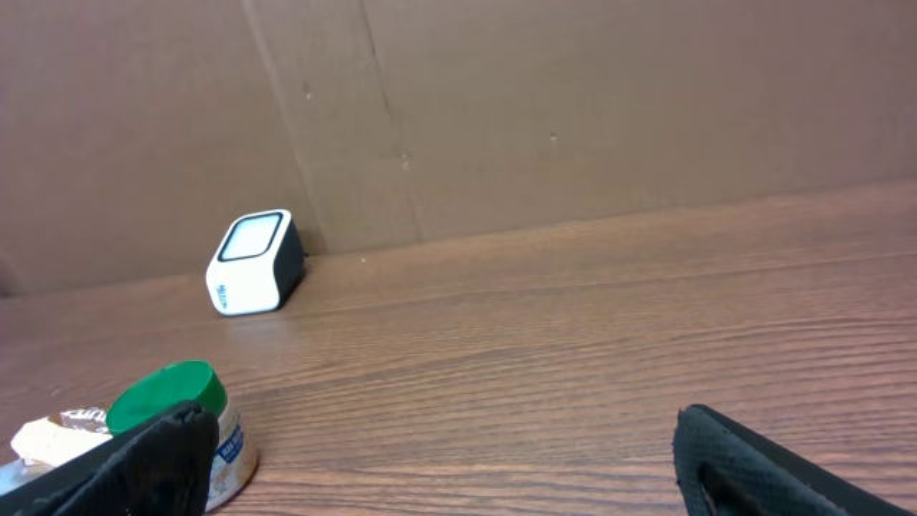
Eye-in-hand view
Q: The white barcode scanner — how wide is it in reality in mm?
A: around 117 mm
Q: Camera-to-jar range in mm?
A: around 311 mm
